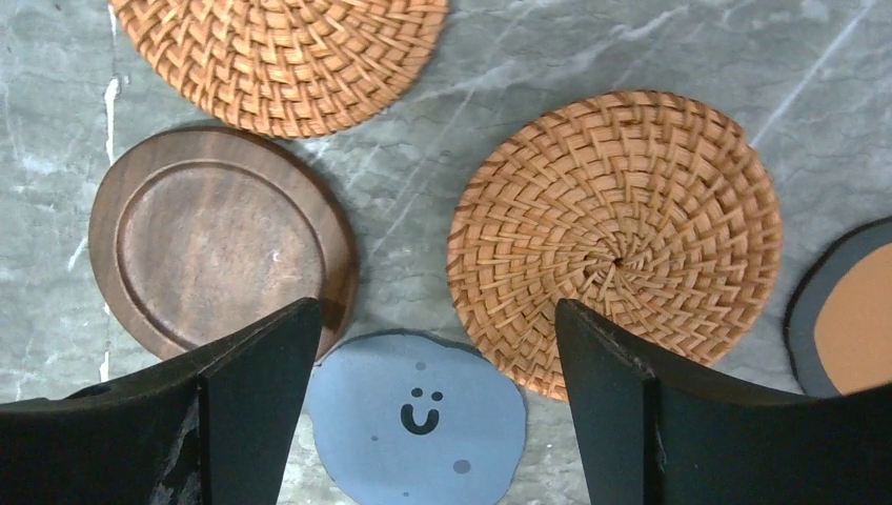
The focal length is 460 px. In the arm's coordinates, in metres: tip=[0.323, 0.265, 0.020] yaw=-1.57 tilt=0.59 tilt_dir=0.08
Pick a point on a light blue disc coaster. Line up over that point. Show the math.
Light blue disc coaster: pixel (417, 407)
Spot straight below the gripper: (439, 295)
Offset right in the picture ≈ -0.010 m
Offset up in the picture ≈ -0.046 m
Picture right, in the arm's axes = (cos(yaw), sin(yaw)) = (cos(-1.57), sin(-1.57)) = (0.001, -1.000)
Picture up, in the arm's axes = (-sin(yaw), cos(yaw)) = (1.000, 0.001)
Move = offset right × picture right + offset up × picture up = -0.010 × (0.001, -1.000) + (-0.046) × (1.000, 0.001) = (-0.046, 0.010) m
Target = tip + move = (0.323, 0.265) + (-0.046, 0.010) = (0.277, 0.275) m
Length of the move = √((-0.046)² + 0.010²) = 0.047 m
Already lined up (within 0.02 m)? 0.047 ≥ 0.02, so no
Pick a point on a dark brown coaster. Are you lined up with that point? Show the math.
Dark brown coaster: pixel (221, 236)
Spot straight below the gripper: (439, 295)
Offset right in the picture ≈ -0.071 m
Offset up in the picture ≈ 0.023 m
Picture right, in the arm's axes = (cos(yaw), sin(yaw)) = (cos(-1.57), sin(-1.57)) = (0.001, -1.000)
Picture up, in the arm's axes = (-sin(yaw), cos(yaw)) = (1.000, 0.001)
Move = offset right × picture right + offset up × picture up = -0.071 × (0.001, -1.000) + 0.023 × (1.000, 0.001) = (0.023, 0.071) m
Target = tip + move = (0.323, 0.265) + (0.023, 0.071) = (0.346, 0.336) m
Length of the move = √(0.023² + 0.071²) = 0.075 m
Lined up (within 0.02 m)? 0.075 ≥ 0.02, so no
